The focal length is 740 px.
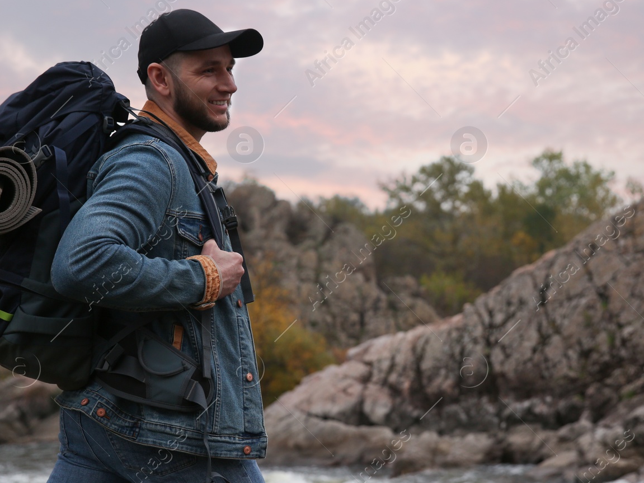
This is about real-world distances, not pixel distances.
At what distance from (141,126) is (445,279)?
40692 mm

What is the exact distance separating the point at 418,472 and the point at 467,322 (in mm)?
3581

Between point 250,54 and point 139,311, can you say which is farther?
point 250,54

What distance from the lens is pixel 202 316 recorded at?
7.03 ft

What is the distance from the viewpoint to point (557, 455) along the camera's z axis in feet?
40.7

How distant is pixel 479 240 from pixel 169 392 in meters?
45.7

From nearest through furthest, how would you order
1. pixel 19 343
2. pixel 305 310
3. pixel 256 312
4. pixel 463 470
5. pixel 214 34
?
pixel 19 343 < pixel 214 34 < pixel 463 470 < pixel 256 312 < pixel 305 310

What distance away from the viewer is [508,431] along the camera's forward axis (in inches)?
548

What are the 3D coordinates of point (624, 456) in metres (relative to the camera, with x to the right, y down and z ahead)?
(4.73, 3.38, 11.27)

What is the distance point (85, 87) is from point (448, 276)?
4228 centimetres

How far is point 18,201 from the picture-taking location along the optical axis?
202cm

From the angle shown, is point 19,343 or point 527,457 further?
point 527,457

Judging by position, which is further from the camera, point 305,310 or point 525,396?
point 305,310

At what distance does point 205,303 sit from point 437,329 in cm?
1437

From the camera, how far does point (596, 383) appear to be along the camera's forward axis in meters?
13.1

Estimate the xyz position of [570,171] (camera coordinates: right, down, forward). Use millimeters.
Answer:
(19447, -5465, 56817)

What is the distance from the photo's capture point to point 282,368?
79.6 ft

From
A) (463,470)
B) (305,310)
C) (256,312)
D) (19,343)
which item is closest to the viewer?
(19,343)

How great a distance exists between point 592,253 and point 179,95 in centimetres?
1305

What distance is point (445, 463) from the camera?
1361 cm

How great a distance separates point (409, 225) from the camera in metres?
51.0

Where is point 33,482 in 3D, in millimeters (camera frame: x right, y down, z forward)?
(-5193, 4347, 13451)

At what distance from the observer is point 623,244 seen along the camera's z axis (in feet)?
45.2
